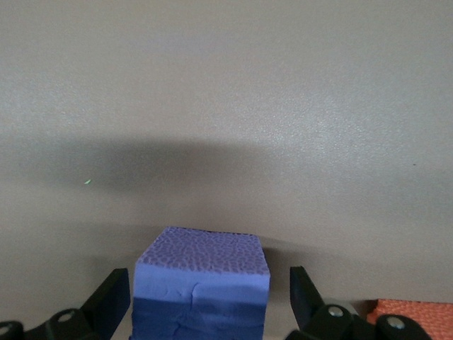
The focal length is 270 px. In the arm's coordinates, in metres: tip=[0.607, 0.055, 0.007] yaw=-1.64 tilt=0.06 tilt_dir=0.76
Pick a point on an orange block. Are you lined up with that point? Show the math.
Orange block: at (434, 316)
Going straight down, the gripper lands at: (210, 270)
Gap right in the image ≈ 0.136 m
Gap up in the image ≈ -0.031 m
Image right, in the arm's axes = (cos(yaw), sin(yaw)) = (cos(-1.64), sin(-1.64)) = (-0.069, -0.998)
Image up, in the arm's axes = (-sin(yaw), cos(yaw)) = (0.998, -0.069)
Move = gap right × image right + gap up × image up = 0.136 × (-0.069, -0.998) + (-0.031) × (0.998, -0.069) = (-0.040, -0.134) m
Target = tip + move = (0.607, 0.055) + (-0.040, -0.134) = (0.567, -0.079) m
Length of the move = √((-0.040)² + (-0.134)²) = 0.140 m
Lined up (within 0.02 m)? 0.140 ≥ 0.02, so no
